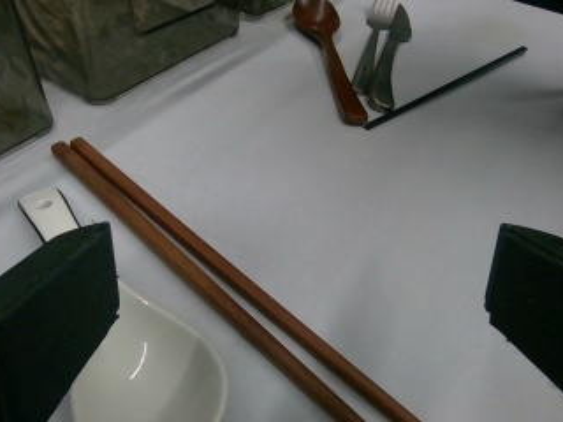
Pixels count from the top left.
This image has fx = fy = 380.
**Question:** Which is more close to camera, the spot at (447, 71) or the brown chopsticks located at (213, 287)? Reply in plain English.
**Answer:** Looks like the brown chopsticks located at (213, 287).

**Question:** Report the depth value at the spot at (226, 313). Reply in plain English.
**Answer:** 0.143 m, roughly.

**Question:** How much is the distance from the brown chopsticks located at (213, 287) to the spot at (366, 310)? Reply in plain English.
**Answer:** roughly 0.062 m

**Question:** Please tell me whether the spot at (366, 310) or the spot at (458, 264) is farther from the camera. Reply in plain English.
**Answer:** The spot at (458, 264) is the farther one.

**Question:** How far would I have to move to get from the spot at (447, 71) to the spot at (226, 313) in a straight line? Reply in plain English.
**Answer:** About 0.282 m.

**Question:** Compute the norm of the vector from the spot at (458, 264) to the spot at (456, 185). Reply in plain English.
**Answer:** Roughly 0.058 m.

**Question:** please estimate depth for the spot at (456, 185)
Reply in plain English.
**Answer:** About 0.220 m.

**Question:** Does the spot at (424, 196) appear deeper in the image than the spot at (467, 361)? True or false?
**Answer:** True.

